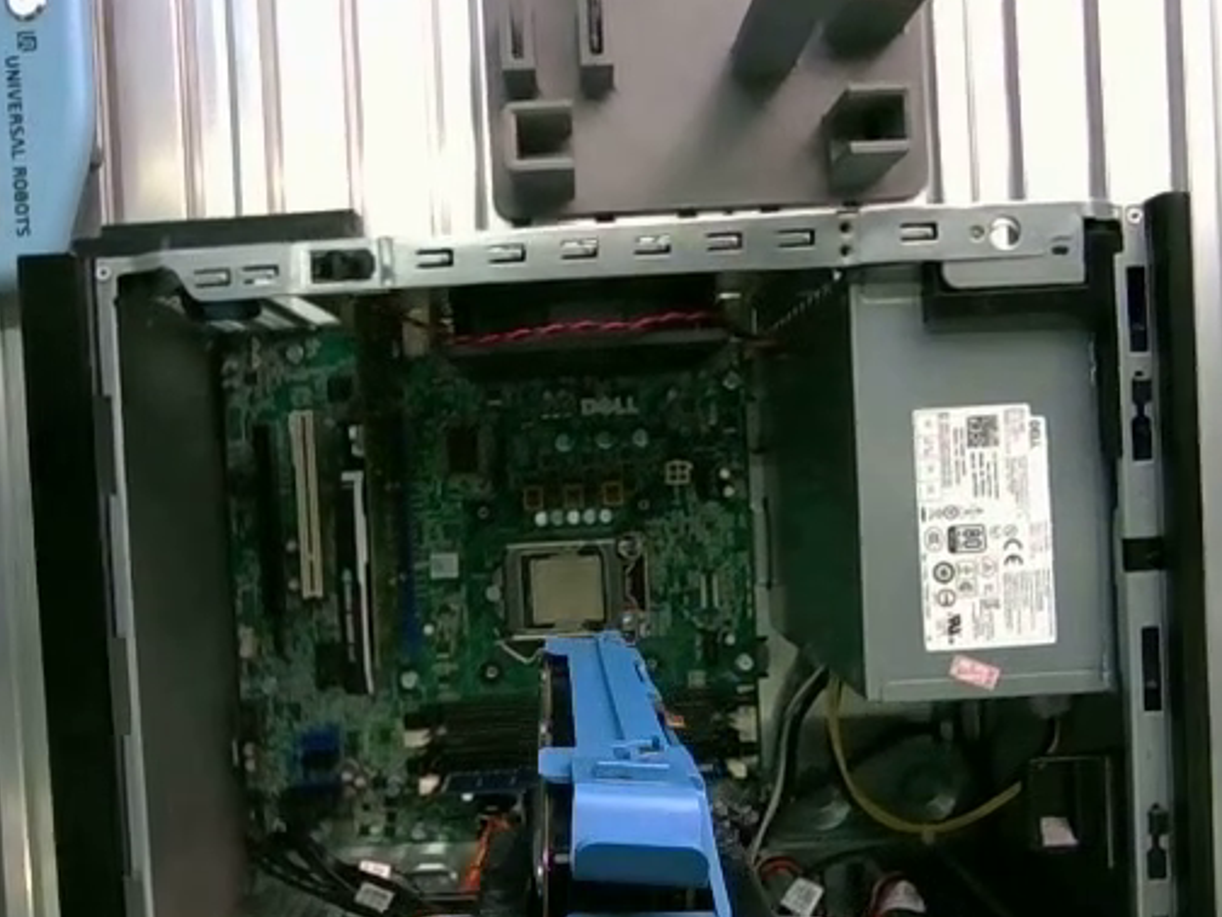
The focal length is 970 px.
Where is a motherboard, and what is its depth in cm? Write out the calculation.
Position in the image: (437, 513)
Endpoints: (235, 592), (753, 566)
Size in pixels = √((753 - 235)² + (592 - 566)²) = 519 px
Real size ≈ 24.3 cm
Depth = focal length × real size / size in pixels = 970 × 24.3 / 519 = 45.4 cm
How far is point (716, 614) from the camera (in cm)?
44.8
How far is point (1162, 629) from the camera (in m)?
0.296
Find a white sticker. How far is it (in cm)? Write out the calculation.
Position in the image: (980, 457)
Endpoints: (979, 406), (991, 646)
Size in pixels = √((991 - 979)² + (646 - 406)²) = 240 px
Real size ≈ 7.7 cm
Depth = focal length × real size / size in pixels = 970 × 7.7 / 240 = 31.1 cm
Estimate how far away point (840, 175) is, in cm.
44.1
